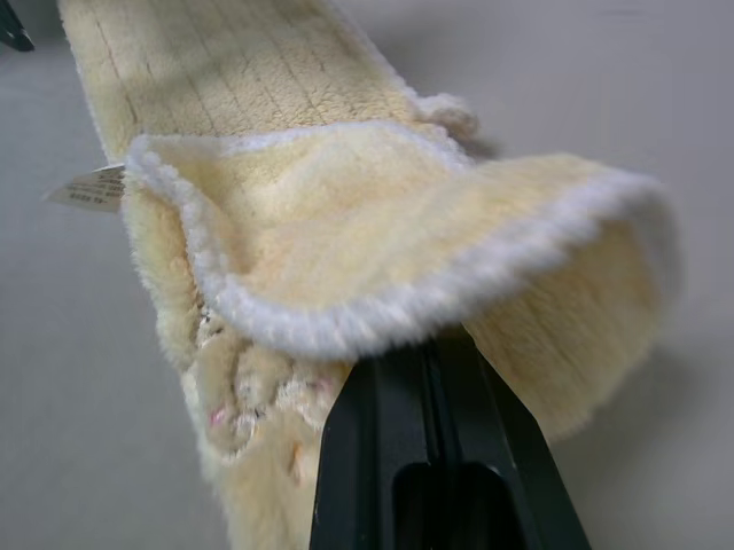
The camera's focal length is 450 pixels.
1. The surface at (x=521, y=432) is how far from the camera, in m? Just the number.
0.063
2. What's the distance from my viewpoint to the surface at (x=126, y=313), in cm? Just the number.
14.4
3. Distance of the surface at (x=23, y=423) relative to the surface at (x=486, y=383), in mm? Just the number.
137
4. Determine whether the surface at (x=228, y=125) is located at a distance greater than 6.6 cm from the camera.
yes
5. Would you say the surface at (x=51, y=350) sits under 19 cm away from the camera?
yes
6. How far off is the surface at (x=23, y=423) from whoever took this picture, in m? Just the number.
0.131
